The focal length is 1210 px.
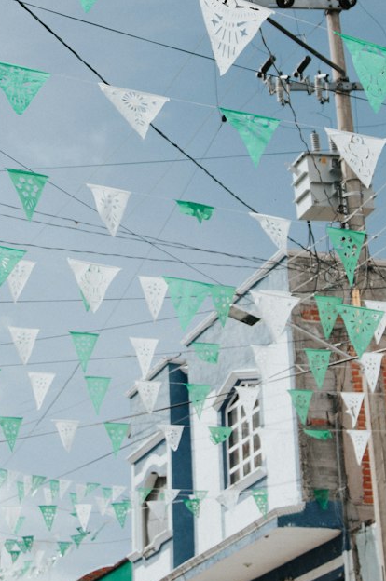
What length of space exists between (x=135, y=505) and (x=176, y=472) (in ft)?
6.33

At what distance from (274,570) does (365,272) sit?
6.44 meters

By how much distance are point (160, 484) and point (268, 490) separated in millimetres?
5111

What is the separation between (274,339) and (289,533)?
271 cm

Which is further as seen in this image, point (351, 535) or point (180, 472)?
point (180, 472)

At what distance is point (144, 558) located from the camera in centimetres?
2105

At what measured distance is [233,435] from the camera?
18.2 meters

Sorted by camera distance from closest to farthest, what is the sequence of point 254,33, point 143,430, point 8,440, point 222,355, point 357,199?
1. point 254,33
2. point 357,199
3. point 8,440
4. point 222,355
5. point 143,430

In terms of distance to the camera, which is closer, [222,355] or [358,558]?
[358,558]

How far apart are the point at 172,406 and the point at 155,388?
3087 millimetres

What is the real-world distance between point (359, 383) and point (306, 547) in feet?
7.33

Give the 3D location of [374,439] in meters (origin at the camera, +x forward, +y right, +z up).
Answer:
(10.97, 1.59, -1.30)

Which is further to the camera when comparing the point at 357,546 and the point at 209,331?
the point at 209,331

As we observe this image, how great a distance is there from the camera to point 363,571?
14950mm

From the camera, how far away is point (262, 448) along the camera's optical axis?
55.1ft

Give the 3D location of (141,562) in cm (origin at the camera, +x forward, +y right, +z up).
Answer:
(2122, -89, -457)

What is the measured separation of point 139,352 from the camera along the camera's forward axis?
13.2 m

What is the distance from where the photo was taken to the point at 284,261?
16.6 meters

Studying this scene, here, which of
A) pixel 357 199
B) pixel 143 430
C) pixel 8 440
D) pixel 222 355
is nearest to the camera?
pixel 357 199

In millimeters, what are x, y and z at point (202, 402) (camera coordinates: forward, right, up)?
(18285, 140, -1640)

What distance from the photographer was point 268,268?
16.9m

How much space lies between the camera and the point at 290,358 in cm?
1633

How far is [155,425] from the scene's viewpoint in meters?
21.5
